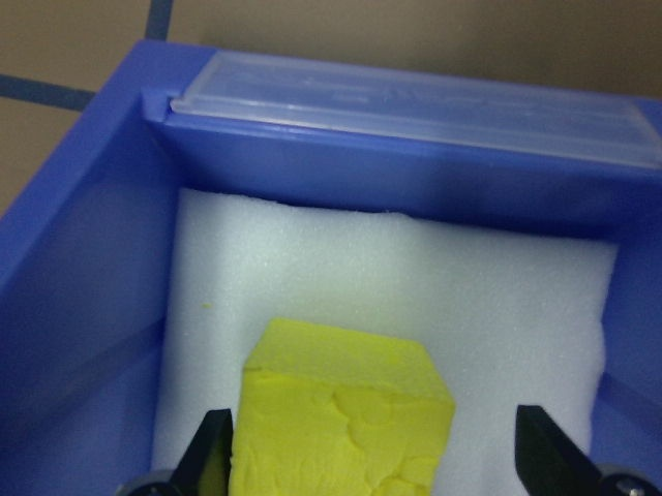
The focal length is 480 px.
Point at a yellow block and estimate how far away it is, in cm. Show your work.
Location: (345, 410)
Edge pixels: (240, 404), (448, 435)
Span in the image = √((448 − 240)² + (435 − 404)²) = 210 px
True span ≈ 5.6 cm
Depth = focal length × true span / span in the image = 480 × 5.6 / 210 = 12.8 cm
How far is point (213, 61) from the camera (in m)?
0.168
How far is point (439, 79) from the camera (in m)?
0.176
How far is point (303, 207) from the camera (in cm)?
18.6
